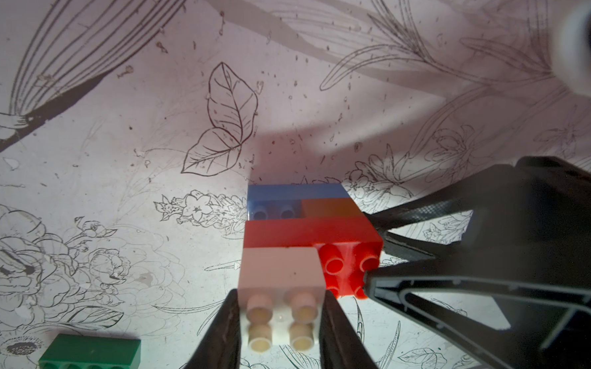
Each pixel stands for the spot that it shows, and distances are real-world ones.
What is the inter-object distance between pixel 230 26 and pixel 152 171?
0.090 metres

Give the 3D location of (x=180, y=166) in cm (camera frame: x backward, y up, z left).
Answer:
(-13.3, 1.0, 7.1)

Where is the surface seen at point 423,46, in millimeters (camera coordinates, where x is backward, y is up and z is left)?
(-126, 72, -71)

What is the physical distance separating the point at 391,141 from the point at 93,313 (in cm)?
25.6

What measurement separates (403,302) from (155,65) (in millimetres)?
160

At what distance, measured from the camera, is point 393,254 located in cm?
13.7

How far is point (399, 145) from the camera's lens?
15.0 centimetres

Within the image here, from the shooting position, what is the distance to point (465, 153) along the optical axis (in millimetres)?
159

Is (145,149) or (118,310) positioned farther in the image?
(118,310)

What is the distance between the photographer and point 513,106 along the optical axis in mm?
150

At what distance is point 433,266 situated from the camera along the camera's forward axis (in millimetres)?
94

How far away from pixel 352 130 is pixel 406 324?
7.82 inches

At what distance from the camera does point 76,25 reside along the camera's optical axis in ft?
0.321

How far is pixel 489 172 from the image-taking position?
12.0 centimetres

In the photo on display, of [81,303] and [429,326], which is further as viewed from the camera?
[81,303]

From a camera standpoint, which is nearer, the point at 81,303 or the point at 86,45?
the point at 86,45

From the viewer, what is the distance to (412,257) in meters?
0.136

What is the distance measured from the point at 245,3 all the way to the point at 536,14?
0.524 ft

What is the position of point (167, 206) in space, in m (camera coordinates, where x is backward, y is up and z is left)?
(-0.143, -0.013, 0.084)

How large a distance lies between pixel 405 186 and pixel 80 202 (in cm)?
21.6

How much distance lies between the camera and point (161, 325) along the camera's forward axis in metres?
0.186
